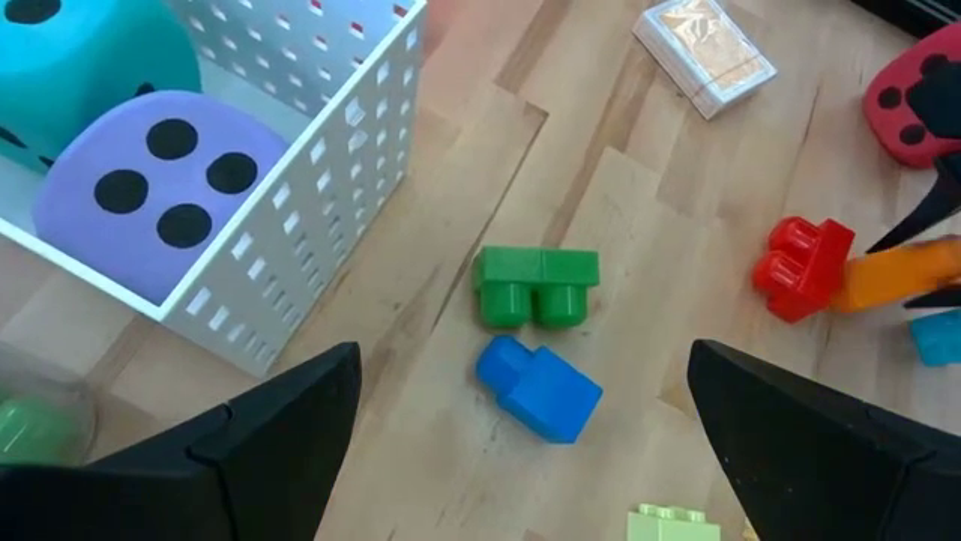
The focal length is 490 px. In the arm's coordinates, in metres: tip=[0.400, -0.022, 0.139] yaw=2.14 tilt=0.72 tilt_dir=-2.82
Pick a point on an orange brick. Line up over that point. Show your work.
Orange brick: pixel (898, 272)
Going straight down, the gripper lands at: (442, 411)
Offset right in the picture: about 0.275 m
Offset up in the picture: about 0.084 m
Picture right, in the arm's axes = (cos(yaw), sin(yaw)) = (cos(2.14), sin(2.14)) = (-0.539, 0.842)
Picture up, in the arm's axes = (-sin(yaw), cos(yaw)) = (-0.842, -0.539)
Move = offset right * picture right + offset up * picture up = 0.275 * (-0.539, 0.842) + 0.084 * (-0.842, -0.539) = (-0.219, 0.186) m
Goal = tip + move = (0.400, -0.022) + (-0.219, 0.186) = (0.181, 0.164) m
Distance to move = sqrt((-0.219)^2 + 0.186^2) = 0.287 m
Lined up before the move (within 0.02 m)? 0.287 >= 0.02, so no
